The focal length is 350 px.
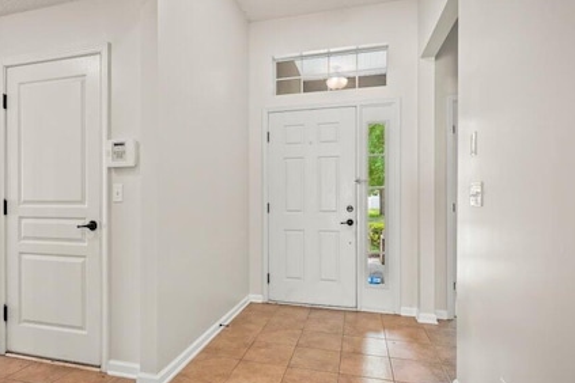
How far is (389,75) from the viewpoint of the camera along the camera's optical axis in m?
3.64

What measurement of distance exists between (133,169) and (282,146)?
75.0 inches

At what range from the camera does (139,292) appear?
2.23 metres

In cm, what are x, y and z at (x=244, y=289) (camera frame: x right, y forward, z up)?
(-49, 377, -106)

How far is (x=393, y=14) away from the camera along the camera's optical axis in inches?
144

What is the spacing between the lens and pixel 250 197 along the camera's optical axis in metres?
3.93

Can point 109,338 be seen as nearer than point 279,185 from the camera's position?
Yes

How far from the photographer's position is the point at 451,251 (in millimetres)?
3556

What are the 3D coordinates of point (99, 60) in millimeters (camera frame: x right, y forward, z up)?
(-1326, 2372, 920)

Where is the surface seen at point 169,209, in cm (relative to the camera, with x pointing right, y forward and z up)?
(-80, 230, -12)

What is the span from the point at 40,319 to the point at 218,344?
4.46 feet

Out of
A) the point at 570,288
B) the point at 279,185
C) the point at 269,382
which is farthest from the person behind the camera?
the point at 279,185

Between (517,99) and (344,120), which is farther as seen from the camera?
(344,120)

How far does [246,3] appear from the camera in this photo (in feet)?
11.6

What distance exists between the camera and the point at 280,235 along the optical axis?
3.87 metres

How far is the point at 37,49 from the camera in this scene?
2519 millimetres

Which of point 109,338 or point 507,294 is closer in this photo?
point 507,294

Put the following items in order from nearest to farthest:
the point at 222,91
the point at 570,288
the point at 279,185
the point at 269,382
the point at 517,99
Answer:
the point at 570,288
the point at 517,99
the point at 269,382
the point at 222,91
the point at 279,185

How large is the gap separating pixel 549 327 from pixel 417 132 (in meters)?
2.61

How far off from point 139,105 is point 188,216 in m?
0.85

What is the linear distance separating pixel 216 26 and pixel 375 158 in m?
1.97

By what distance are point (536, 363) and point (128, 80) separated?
2555mm

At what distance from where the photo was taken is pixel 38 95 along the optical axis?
8.20 feet
